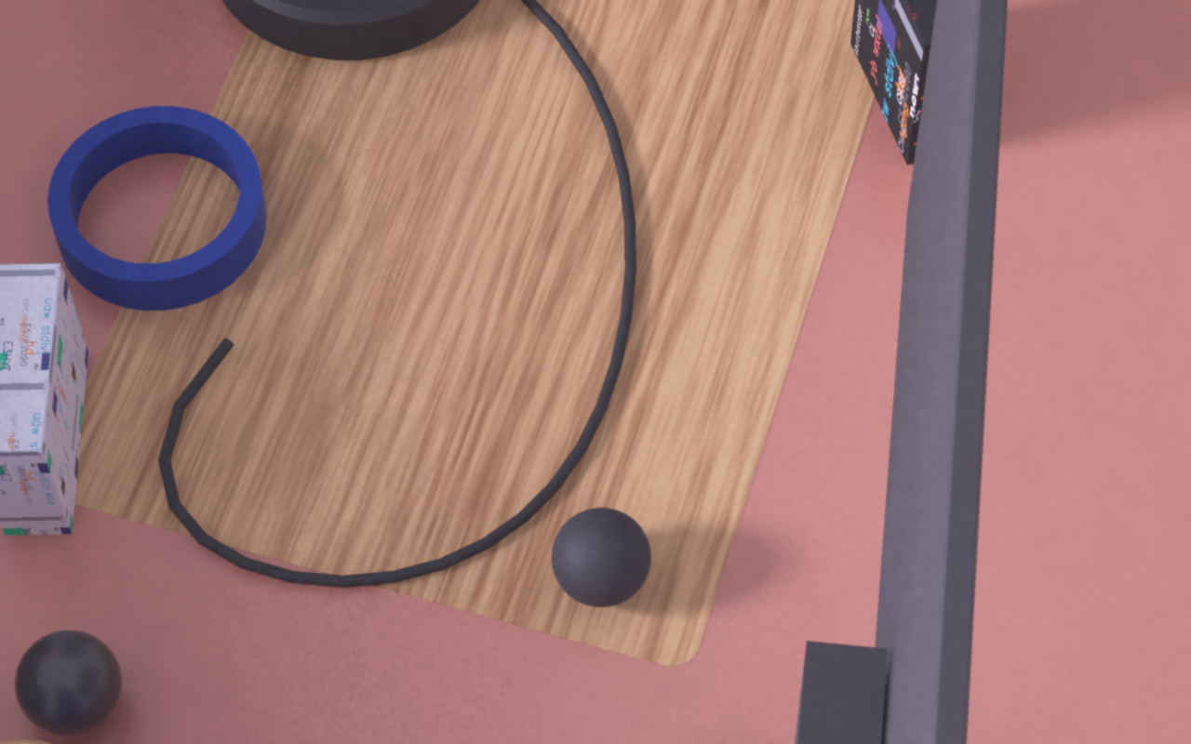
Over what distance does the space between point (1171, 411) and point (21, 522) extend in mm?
493

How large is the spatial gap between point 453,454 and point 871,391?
7.21 inches

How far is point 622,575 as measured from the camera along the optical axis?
1181 mm

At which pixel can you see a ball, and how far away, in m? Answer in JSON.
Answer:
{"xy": [68, 683], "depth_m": 1.150}

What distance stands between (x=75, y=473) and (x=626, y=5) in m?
0.35

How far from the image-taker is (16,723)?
1186 millimetres

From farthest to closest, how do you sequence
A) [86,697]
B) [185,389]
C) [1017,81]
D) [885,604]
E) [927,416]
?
[1017,81] > [185,389] > [86,697] > [885,604] > [927,416]

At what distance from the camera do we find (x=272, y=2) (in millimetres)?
1334

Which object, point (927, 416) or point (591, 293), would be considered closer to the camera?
point (927, 416)

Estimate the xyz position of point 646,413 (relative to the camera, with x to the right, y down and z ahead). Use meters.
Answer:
(0.022, 0.018, 1.258)

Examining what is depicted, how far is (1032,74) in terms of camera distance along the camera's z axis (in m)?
1.35

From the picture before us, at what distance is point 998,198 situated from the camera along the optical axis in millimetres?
1314

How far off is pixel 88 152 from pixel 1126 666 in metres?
0.51

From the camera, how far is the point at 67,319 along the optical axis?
4.028ft

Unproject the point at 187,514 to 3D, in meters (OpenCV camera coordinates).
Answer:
(-0.172, 0.060, 1.229)

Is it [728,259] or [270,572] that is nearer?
[270,572]

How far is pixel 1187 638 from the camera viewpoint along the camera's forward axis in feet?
3.94

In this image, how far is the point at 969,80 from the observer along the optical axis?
0.75 m
